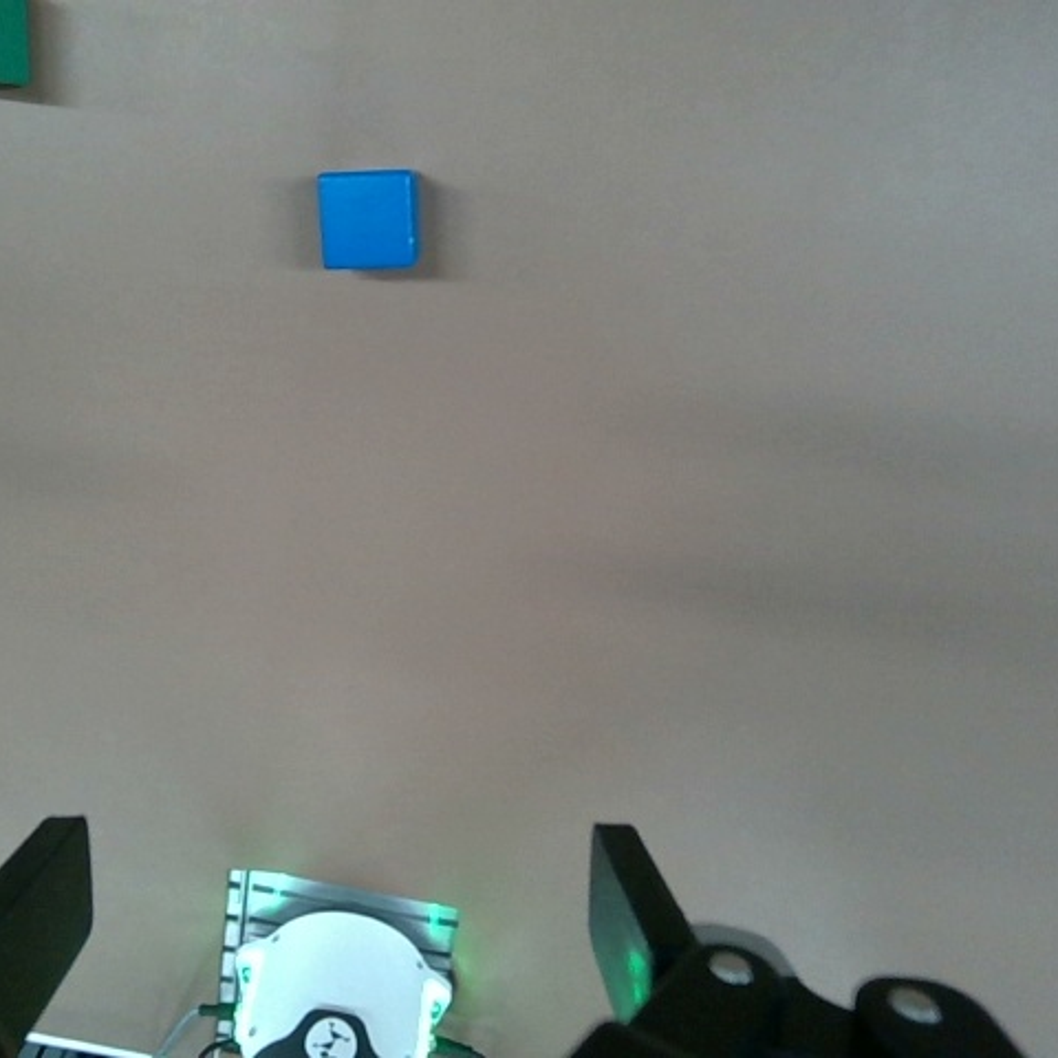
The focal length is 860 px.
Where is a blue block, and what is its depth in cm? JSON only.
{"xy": [369, 223], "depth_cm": 45.2}
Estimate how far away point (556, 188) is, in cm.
48.2
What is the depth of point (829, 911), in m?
0.667
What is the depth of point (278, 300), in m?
0.521
